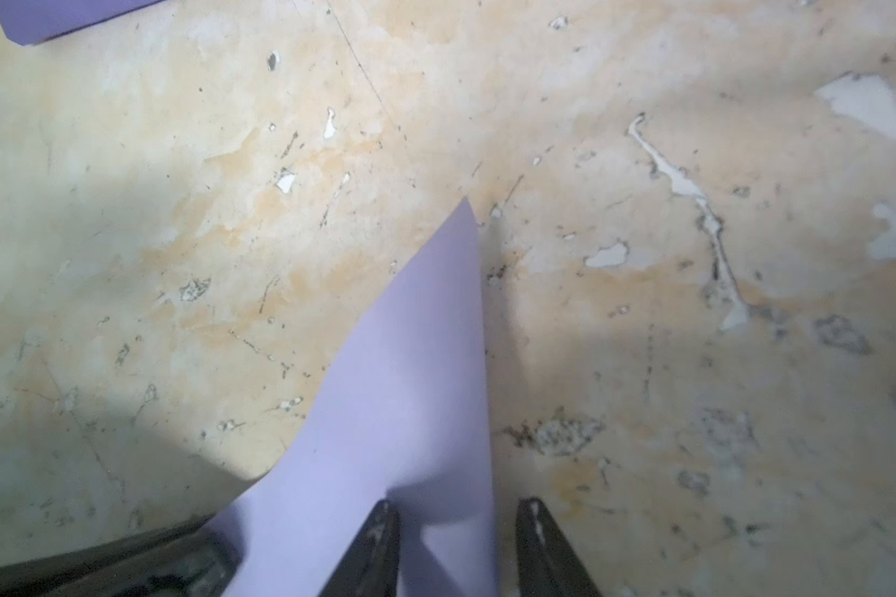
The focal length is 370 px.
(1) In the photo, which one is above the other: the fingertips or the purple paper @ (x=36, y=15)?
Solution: the purple paper @ (x=36, y=15)
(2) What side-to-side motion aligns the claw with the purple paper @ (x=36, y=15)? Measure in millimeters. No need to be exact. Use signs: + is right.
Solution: -190
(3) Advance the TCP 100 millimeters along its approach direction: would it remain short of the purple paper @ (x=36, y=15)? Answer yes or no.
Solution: yes
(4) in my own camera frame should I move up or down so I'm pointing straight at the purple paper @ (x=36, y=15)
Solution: up
